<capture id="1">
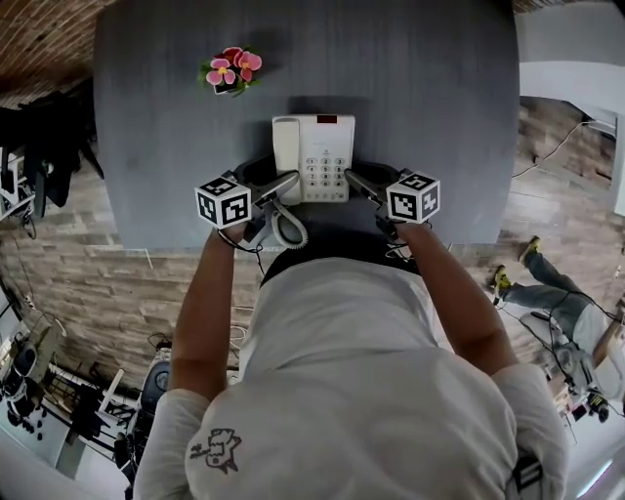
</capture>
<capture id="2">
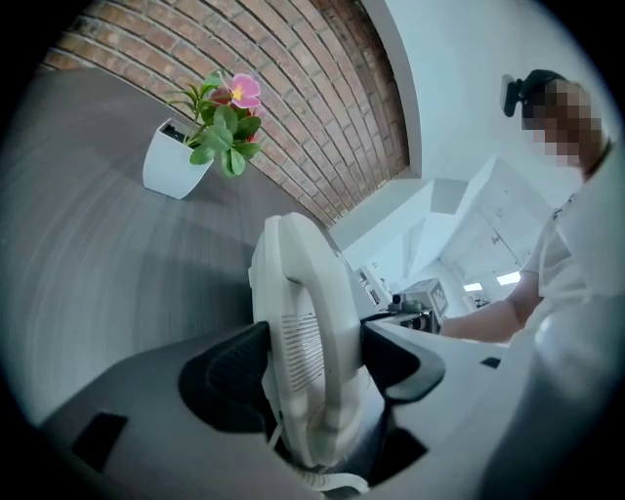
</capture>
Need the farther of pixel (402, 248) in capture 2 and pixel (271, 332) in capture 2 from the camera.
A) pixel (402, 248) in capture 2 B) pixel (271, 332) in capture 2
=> A
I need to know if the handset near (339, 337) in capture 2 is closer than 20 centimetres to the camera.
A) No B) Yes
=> B
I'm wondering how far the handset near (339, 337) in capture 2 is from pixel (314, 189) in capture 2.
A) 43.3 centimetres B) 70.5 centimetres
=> B
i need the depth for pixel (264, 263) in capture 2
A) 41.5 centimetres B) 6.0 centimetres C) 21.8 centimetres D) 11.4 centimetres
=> D
